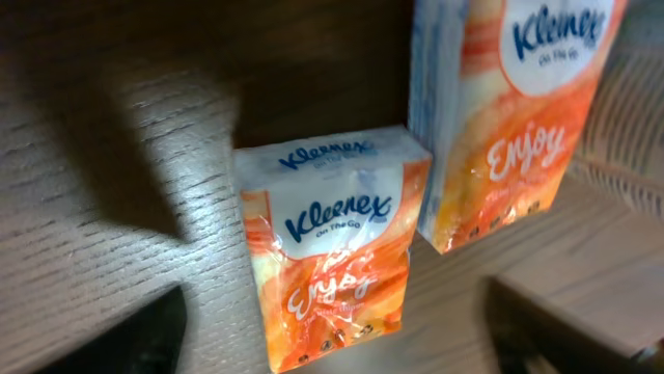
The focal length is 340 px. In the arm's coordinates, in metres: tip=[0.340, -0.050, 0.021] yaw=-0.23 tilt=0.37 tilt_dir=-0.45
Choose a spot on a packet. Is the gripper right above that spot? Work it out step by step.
Packet: at (330, 187)
Going straight down, the gripper lands at: (323, 299)
Error right in the picture ≈ 0.002 m
Error up in the picture ≈ 0.037 m
Picture right, in the arm's axes = (cos(yaw), sin(yaw)) = (cos(-0.23), sin(-0.23)) = (0.974, -0.228)
Picture up, in the arm's axes = (-sin(yaw), cos(yaw)) = (0.228, 0.974)
Move = error right × picture right + error up × picture up = 0.002 × (0.974, -0.228) + 0.037 × (0.228, 0.974) = (0.010, 0.036) m
Target = tip + move = (0.340, -0.050) + (0.010, 0.036) = (0.350, -0.014) m
Length of the move = √(0.010² + 0.036²) = 0.037 m
Lined up (within 0.02 m)? 0.037 ≥ 0.02, so no
